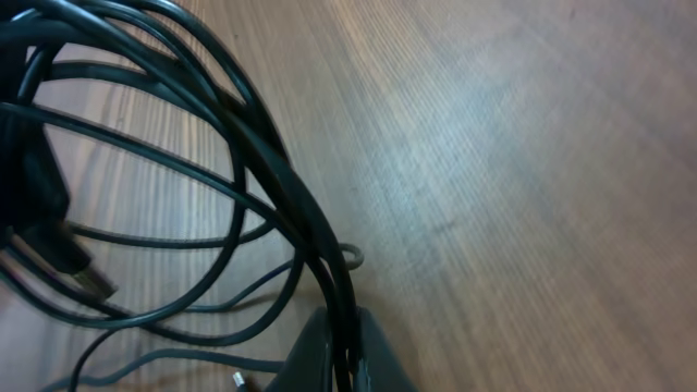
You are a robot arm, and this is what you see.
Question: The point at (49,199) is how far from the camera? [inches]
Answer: approximately 3.7 inches

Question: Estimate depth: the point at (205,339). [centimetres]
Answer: approximately 19.5 centimetres

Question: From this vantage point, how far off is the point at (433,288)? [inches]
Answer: approximately 6.5 inches

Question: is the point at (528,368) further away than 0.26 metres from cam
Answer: no

